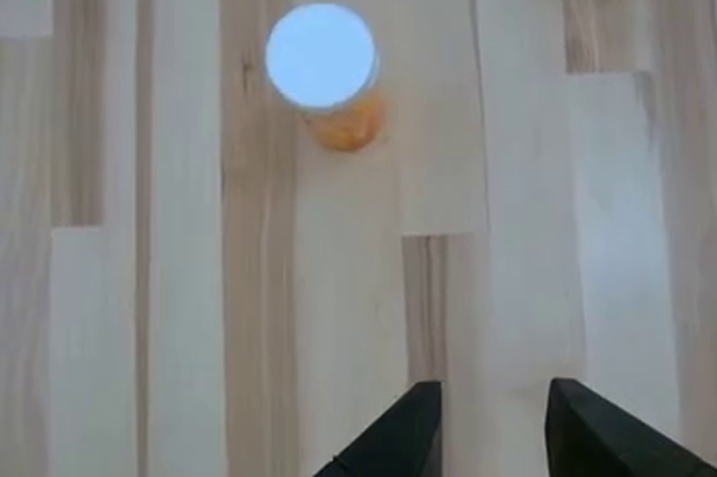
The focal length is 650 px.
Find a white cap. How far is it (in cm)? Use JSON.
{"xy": [319, 50], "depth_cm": 26.2}
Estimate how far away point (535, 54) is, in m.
0.330
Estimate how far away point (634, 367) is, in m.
0.314
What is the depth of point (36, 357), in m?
0.319
